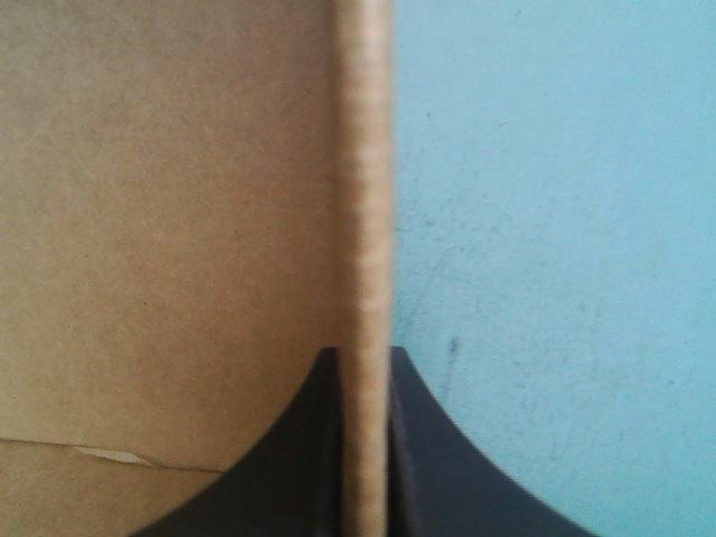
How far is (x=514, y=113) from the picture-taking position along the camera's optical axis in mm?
347

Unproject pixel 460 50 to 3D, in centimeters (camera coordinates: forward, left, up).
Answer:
(35.0, -6.5, 12.1)

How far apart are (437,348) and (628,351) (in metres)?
0.113

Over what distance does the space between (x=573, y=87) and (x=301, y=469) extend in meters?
0.334

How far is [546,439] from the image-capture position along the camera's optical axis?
327 millimetres

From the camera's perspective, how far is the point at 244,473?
73mm

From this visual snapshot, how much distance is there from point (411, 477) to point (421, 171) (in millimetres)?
283

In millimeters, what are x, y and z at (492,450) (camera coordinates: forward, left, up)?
(326, -80, -122)

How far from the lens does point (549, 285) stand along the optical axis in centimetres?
33.7

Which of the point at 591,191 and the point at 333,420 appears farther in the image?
the point at 591,191

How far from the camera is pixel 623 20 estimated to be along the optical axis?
1.151 ft

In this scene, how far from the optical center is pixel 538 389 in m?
0.331

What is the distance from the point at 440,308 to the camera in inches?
13.22

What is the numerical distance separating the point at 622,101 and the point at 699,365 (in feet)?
0.546

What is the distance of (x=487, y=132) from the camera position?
34.6 cm

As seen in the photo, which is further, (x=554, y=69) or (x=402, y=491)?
(x=554, y=69)
